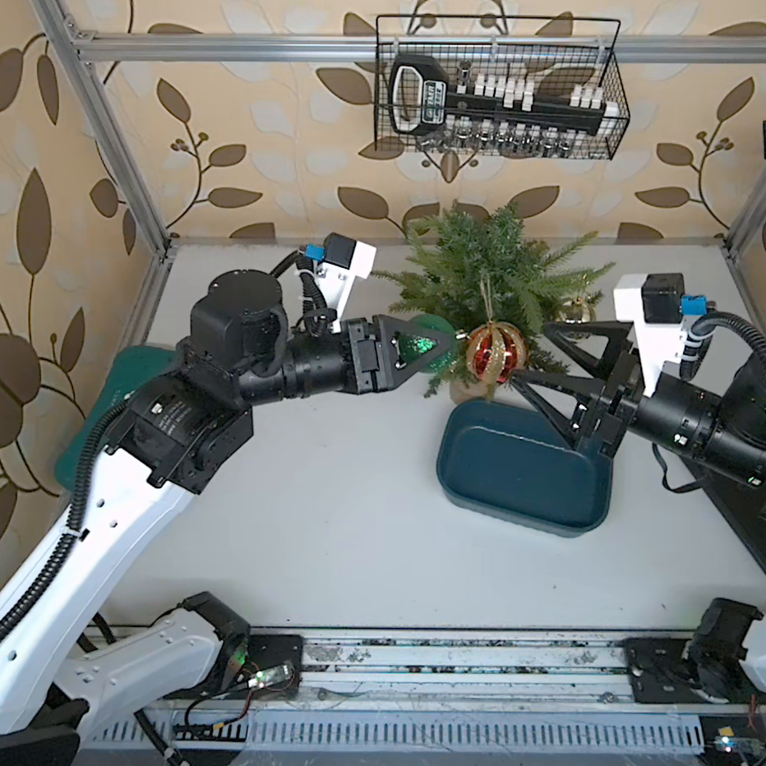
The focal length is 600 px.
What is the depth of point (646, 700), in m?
0.731
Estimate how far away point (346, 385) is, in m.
0.542
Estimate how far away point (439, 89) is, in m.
0.850
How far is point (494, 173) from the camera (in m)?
1.148
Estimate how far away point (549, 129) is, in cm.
87.4
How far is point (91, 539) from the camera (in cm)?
41.3
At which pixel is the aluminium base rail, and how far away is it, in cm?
(404, 669), 76.4 cm
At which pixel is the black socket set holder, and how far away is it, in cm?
(500, 112), 84.9 cm
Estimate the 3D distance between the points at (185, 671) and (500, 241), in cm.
56.5
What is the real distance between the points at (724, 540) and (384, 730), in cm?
53.0
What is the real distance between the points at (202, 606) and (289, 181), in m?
0.744
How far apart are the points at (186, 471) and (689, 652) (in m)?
0.601
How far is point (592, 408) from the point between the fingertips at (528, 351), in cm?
9.6
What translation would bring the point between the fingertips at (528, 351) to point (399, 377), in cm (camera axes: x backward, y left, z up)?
2.0, 11.5, -2.1
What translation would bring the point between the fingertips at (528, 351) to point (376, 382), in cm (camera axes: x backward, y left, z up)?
2.1, 13.6, -2.5
